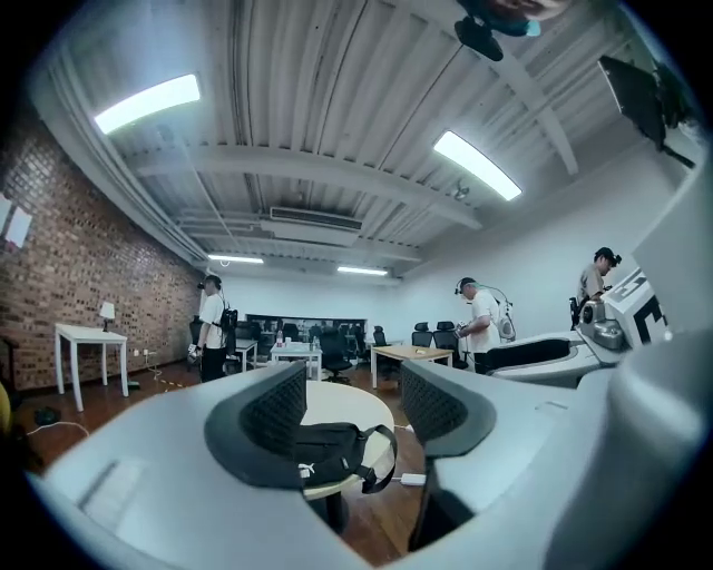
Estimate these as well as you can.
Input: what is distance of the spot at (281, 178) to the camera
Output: The distance from the camera to the spot at (281, 178) is 1.9 metres.
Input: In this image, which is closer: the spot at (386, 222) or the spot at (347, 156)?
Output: Comparing the spot at (386, 222) and the spot at (347, 156), the smaller distance from the camera belongs to the spot at (347, 156).
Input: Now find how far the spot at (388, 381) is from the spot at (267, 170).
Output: As the crow flies, the spot at (267, 170) to the spot at (388, 381) is 3.9 metres.
